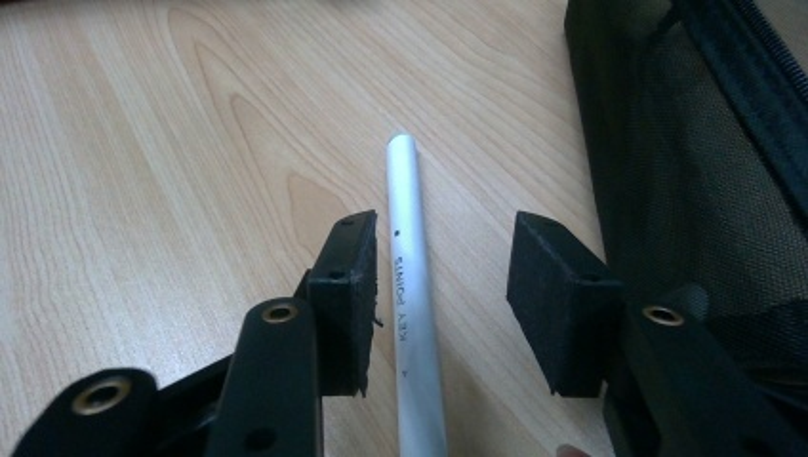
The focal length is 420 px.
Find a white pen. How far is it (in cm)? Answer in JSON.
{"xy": [422, 427], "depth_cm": 11.5}
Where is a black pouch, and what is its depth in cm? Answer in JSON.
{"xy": [690, 82], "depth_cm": 10.6}
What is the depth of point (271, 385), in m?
0.054
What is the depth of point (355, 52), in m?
0.215
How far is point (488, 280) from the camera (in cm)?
14.7
